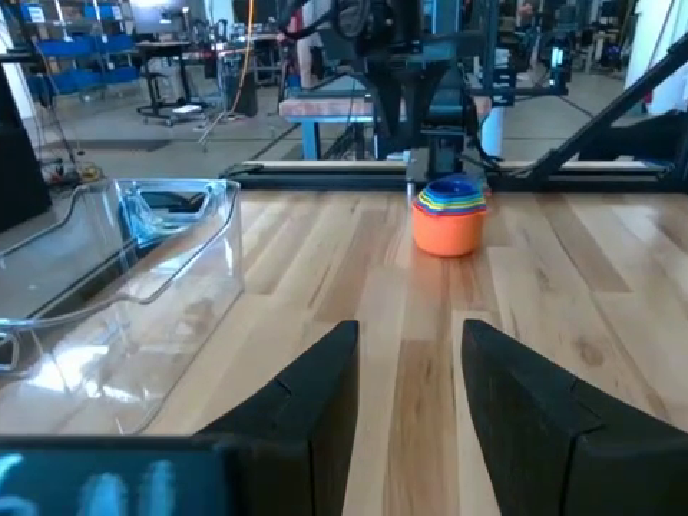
What's the camera's distance to point (499, 433)?

~8.1 centimeters

closer one? point (397, 78) / point (162, 42)

Point (397, 78)

What distance separates point (95, 70) from the camera?

~425.6 centimeters

